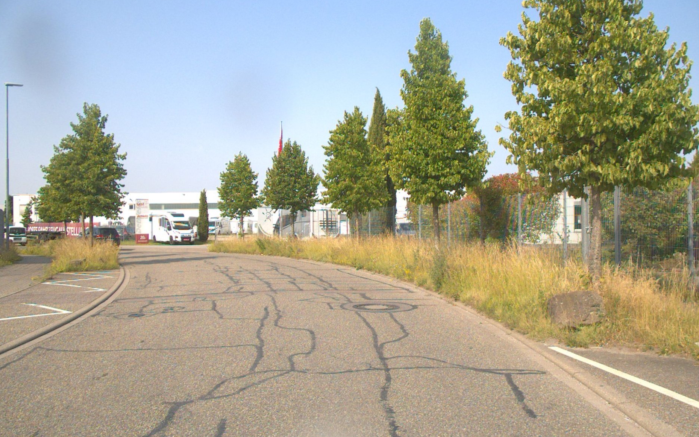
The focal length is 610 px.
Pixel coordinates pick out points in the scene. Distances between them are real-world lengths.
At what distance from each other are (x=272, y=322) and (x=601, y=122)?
5.44m

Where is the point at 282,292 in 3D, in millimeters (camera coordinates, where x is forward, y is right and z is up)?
(13204, -1462, -1519)

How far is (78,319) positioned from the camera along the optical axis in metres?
10.2

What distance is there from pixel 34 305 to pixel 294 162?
20189mm

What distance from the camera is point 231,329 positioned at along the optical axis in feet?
28.4

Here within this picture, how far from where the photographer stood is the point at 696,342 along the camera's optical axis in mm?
6655

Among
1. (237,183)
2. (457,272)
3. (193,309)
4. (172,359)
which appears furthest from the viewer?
(237,183)

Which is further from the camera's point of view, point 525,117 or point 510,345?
point 525,117

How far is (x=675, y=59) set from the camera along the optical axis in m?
7.86

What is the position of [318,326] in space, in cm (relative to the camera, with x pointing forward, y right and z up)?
(874, -44, -148)

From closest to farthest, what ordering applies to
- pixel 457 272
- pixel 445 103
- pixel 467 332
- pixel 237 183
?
pixel 467 332
pixel 457 272
pixel 445 103
pixel 237 183

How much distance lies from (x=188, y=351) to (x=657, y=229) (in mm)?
12080

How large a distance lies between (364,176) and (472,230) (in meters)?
4.69

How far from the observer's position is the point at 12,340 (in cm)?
825

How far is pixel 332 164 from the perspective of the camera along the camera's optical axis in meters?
23.8

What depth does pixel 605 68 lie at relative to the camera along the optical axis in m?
7.55

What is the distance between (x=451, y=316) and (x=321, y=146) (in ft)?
50.2

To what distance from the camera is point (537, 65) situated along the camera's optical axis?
8.50 metres

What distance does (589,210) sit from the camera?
14.3 metres

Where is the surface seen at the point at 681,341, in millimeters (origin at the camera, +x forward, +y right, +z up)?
(6688, 3663, -1294)

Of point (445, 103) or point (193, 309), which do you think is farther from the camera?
point (445, 103)

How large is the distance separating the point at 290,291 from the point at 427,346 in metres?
6.21

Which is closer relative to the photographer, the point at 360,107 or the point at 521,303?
the point at 521,303
